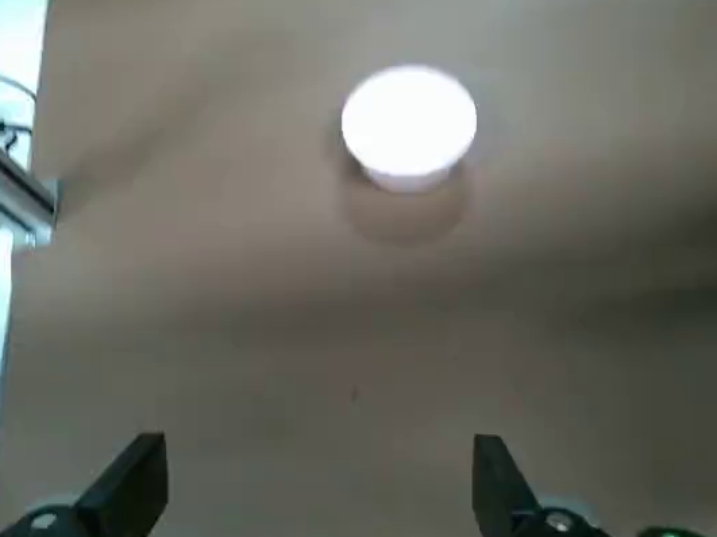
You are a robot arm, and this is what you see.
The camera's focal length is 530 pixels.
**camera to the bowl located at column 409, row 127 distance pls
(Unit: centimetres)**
Roughly 46.7 centimetres from the viewpoint.

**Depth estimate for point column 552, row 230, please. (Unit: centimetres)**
Its depth is about 46.3 centimetres.

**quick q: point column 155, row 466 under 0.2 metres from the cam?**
Yes.

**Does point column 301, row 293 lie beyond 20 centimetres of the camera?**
Yes.

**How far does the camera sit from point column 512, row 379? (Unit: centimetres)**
Approximately 41.2 centimetres.

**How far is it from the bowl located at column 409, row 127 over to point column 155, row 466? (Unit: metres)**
It comes to 0.391 metres.

